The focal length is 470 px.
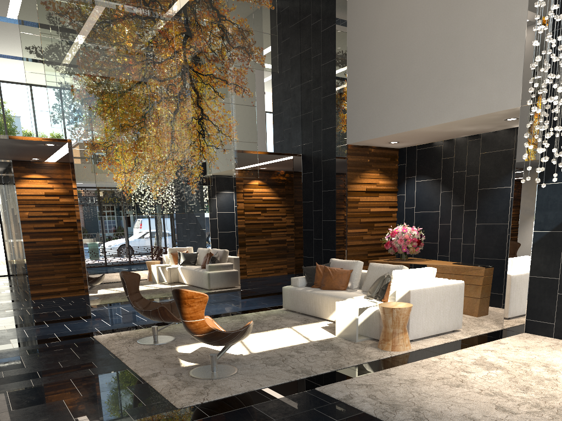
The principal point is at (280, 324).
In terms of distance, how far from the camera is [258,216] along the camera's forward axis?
12.5 metres

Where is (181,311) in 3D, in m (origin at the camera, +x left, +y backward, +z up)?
(0.93, -4.43, 0.12)

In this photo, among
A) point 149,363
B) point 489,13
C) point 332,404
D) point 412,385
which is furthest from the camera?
point 489,13

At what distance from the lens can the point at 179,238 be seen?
27.6ft

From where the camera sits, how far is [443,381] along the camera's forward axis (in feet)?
14.5

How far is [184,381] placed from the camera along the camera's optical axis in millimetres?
4594

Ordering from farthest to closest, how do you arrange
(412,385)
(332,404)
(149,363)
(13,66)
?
(13,66) → (149,363) → (412,385) → (332,404)

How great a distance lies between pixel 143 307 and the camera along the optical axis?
6.20m

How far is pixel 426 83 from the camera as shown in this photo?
22.5 ft

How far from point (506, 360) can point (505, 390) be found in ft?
3.12

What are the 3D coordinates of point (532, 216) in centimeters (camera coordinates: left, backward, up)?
(-311, -585, 133)

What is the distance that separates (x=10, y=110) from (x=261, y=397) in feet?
19.1

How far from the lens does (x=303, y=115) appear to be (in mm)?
9325

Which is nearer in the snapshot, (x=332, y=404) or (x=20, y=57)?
(x=332, y=404)

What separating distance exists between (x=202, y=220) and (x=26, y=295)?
4874 millimetres

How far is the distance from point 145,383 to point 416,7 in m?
6.50

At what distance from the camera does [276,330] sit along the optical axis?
6.60 meters

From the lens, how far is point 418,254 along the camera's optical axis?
356 inches

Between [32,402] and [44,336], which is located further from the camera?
[44,336]

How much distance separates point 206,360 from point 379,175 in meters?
5.59

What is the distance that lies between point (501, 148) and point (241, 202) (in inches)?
259

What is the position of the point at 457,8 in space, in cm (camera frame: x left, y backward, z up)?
(-235, -630, 420)

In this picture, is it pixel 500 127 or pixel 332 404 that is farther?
pixel 500 127
